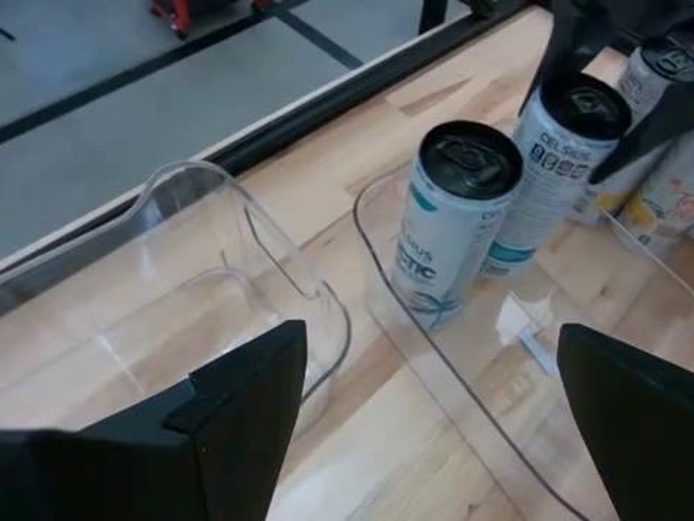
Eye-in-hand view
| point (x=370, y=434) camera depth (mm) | 316 |
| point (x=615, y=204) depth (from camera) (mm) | 382 |
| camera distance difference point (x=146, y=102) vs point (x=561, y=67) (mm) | 1443 |
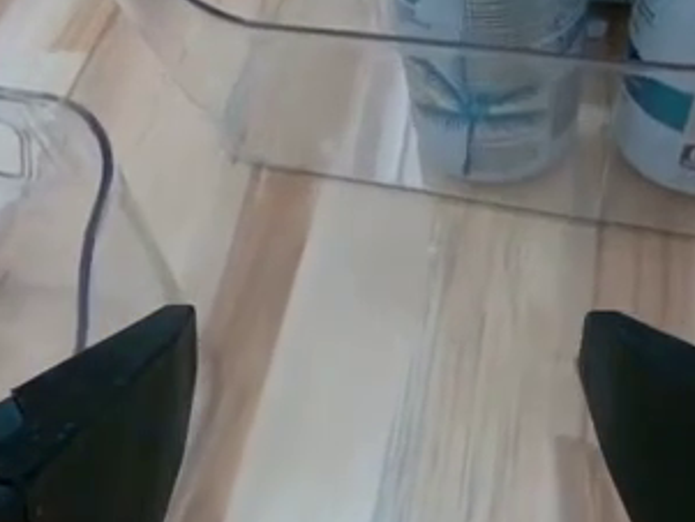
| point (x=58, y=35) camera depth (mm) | 351 |
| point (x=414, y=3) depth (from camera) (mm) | 202 |
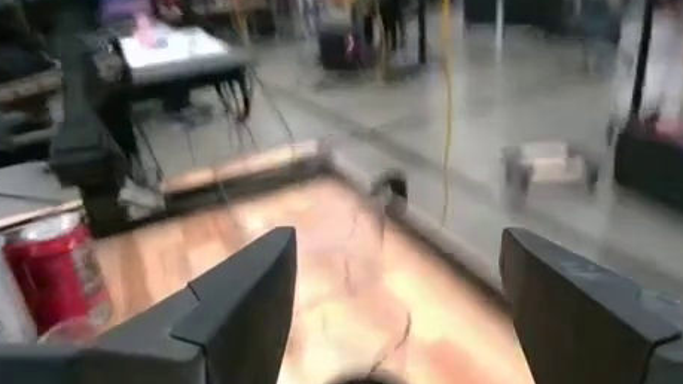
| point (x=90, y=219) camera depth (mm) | 736 |
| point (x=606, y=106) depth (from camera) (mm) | 3590 |
